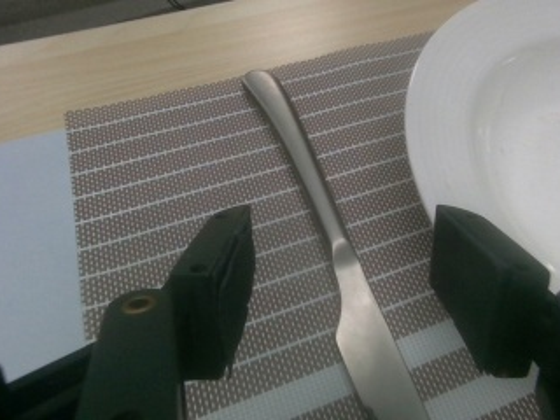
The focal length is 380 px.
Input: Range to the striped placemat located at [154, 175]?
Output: approx. 175mm
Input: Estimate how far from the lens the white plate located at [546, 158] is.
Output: approx. 167mm
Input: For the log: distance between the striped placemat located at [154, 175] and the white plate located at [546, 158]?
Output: approx. 180mm
